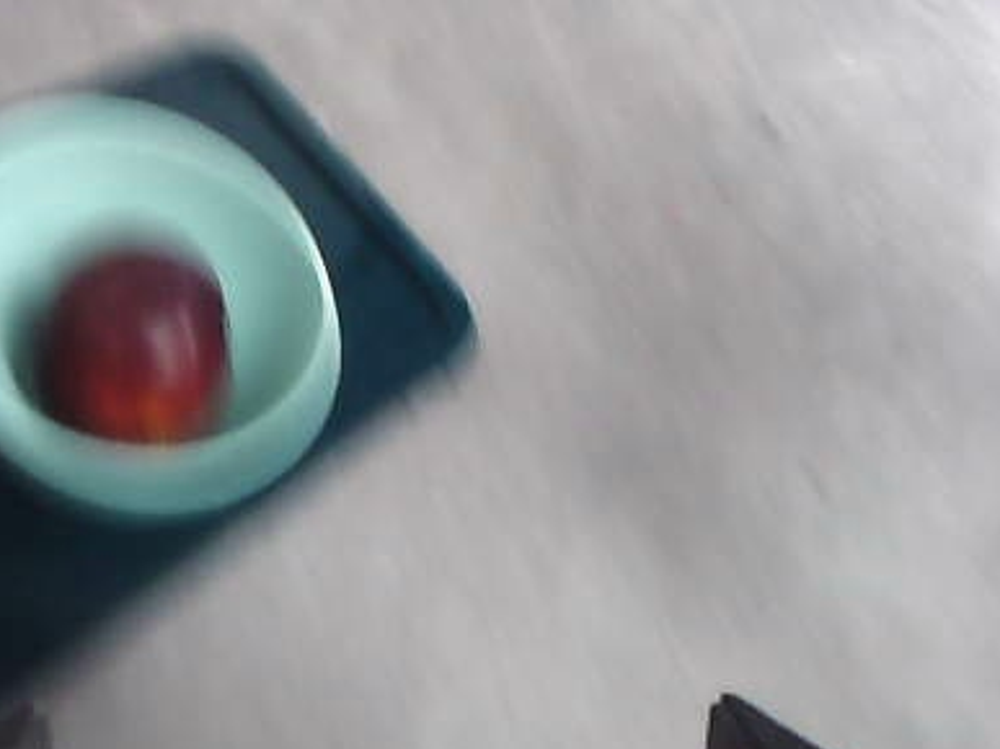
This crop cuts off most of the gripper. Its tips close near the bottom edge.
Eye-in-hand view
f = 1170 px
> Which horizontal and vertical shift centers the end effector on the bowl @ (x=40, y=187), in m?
left by 0.11 meters, up by 0.02 meters
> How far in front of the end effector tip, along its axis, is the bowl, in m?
approx. 0.27 meters
